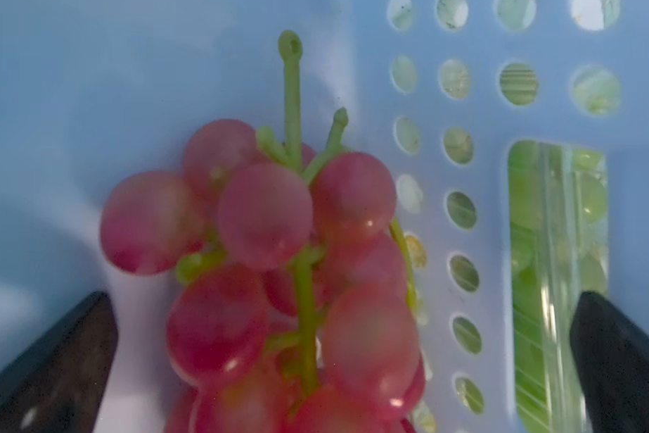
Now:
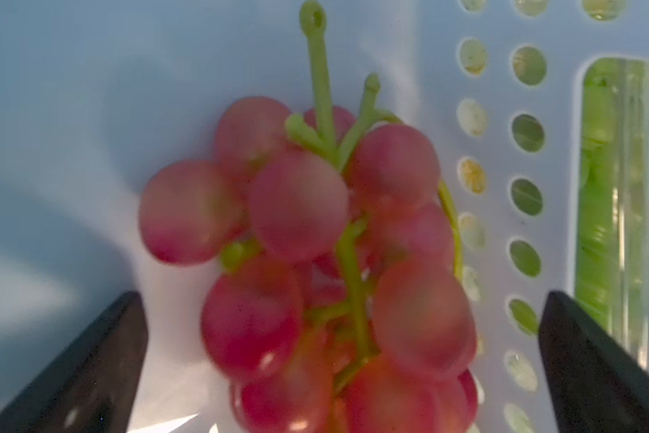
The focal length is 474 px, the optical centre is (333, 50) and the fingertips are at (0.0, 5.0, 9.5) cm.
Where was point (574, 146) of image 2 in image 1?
[504, 224]
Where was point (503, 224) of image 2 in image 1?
[444, 300]
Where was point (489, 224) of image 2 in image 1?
[432, 300]
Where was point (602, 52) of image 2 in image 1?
[521, 135]
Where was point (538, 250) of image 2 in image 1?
[478, 326]
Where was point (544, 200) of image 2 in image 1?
[480, 276]
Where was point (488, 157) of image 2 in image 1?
[427, 232]
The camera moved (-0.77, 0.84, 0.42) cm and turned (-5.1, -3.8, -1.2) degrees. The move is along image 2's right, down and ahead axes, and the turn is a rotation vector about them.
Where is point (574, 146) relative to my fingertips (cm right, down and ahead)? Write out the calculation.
Match in image 1: (504, 224)
Lens distortion: small
Corrected for the turn = (504, 224) rotated by (5.1, 3.8, 1.2) degrees = (532, 185)
Disparity in x = 532 - 574 = -42 px
Pixels from centre = 532 - 333 = 199 px
Depth = (focal length * move right - pixels from centre * move ahead) / disparity = (474 * (-0.77) - 199 * 0.42) / (-42) = (-364.98 - 83.58) / (-42) = -448.56 / (-42) = 10.7 cm
Right of the camera: about 5.4 cm
Down from the camera: about 2.0 cm
From the fingertips = (right, down, depth) - fingertips = (5.4, 2.0, 10.7) - (0.0, 5.0, 9.5) = (5.4, -3.0, 1.2) cm
Between the fingers? no
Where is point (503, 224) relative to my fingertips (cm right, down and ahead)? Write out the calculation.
Match in image 1: (444, 300)
Lens distortion: small
Corrected for the turn = (444, 300) rotated by (5.1, 3.8, 1.2) degrees = (468, 255)
Disparity in x = 468 - 503 = -35 px
Pixels from centre = 468 - 333 = 135 px
Depth = (focal length * move right - pixels from centre * move ahead) / disparity = (474 * (-0.77) - 135 * 0.42) / (-35) = (-364.98 - 56.7) / (-35) = -421.68 / (-35) = 12.0 cm
Right of the camera: about 4.3 cm
Down from the camera: about 4.2 cm
From the fingertips = (right, down, depth) - fingertips = (4.3, 4.2, 12.0) - (0.0, 5.0, 9.5) = (4.3, -0.8, 2.5) cm
Between the fingers? no
